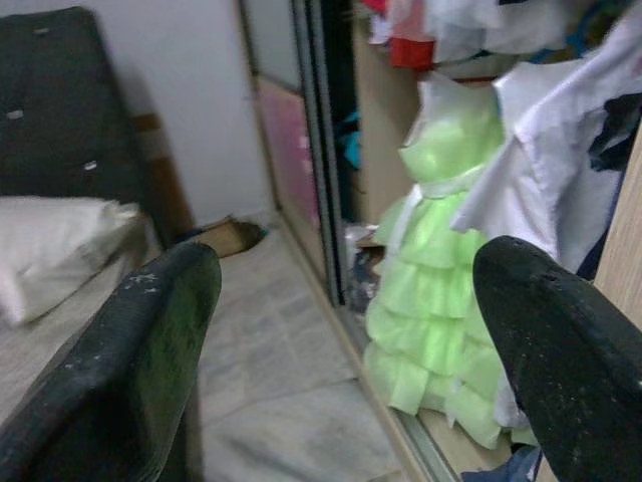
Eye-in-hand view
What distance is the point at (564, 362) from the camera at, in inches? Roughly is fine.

3 in

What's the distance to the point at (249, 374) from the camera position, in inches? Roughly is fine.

43 in

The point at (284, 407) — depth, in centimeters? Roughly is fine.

98 cm

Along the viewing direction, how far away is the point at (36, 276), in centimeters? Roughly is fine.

86 cm

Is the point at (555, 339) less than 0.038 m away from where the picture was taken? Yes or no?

no

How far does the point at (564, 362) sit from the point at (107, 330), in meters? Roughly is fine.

0.07 m

